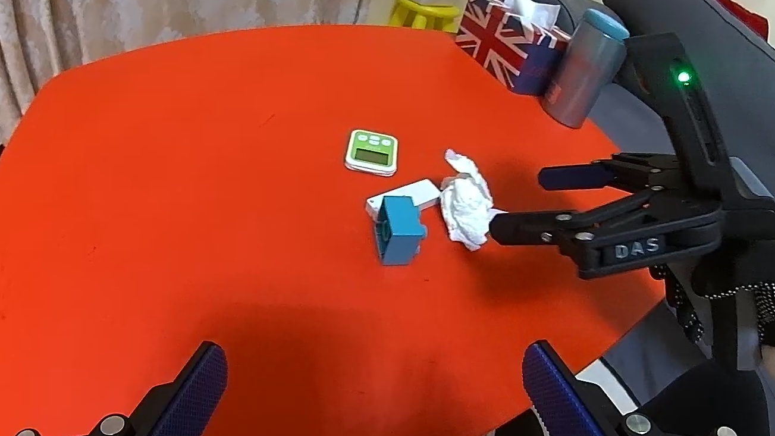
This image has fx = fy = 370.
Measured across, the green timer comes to 4 centimetres.
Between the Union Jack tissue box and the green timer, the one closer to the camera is the green timer.
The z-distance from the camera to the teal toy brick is 21 centimetres.
